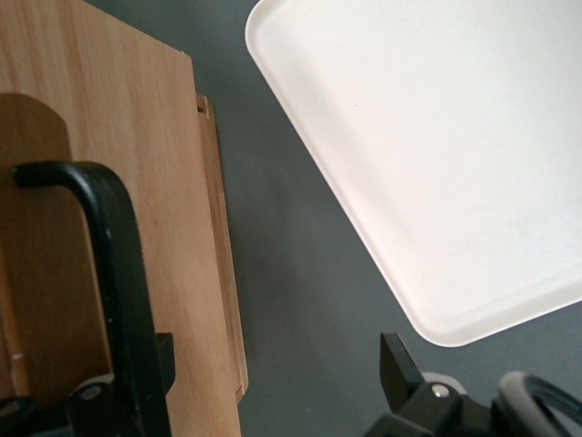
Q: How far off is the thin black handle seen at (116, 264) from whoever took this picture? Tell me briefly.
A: 3.9 in from the camera.
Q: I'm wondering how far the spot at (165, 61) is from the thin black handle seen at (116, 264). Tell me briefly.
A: I'd say 5.7 in.
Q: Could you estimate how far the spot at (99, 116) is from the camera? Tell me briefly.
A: I'd estimate 6.1 in.
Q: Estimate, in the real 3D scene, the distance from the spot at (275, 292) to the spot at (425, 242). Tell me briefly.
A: Around 6.8 in.
